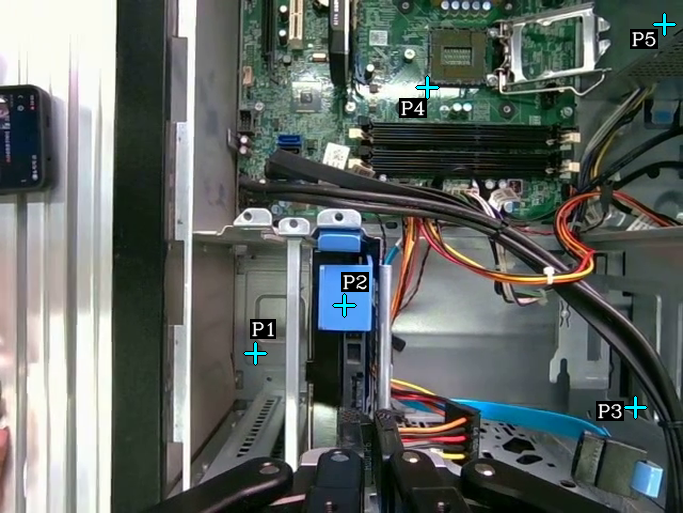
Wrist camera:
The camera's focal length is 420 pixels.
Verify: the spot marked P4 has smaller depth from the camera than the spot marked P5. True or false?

False.

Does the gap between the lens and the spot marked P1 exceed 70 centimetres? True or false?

False.

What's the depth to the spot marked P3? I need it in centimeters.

30.2 centimetres.

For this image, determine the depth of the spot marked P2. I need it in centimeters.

16.7 centimetres.

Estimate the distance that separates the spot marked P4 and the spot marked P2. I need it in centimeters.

20.9 centimetres.

